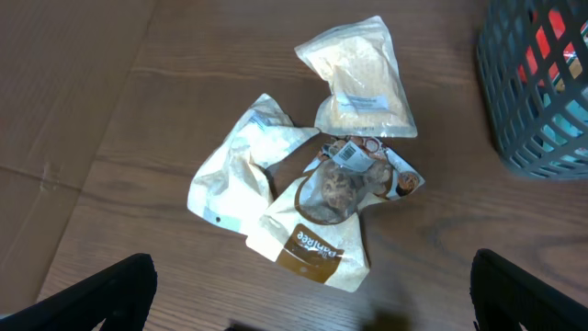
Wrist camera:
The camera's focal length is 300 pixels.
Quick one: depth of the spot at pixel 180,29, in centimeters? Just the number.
61.3
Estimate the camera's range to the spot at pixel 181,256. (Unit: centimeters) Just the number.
45.9
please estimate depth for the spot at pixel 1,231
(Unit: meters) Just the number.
0.446
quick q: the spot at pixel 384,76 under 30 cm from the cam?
no
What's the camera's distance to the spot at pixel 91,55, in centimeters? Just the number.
53.4
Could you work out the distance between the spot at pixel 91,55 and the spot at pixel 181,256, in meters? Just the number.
0.398
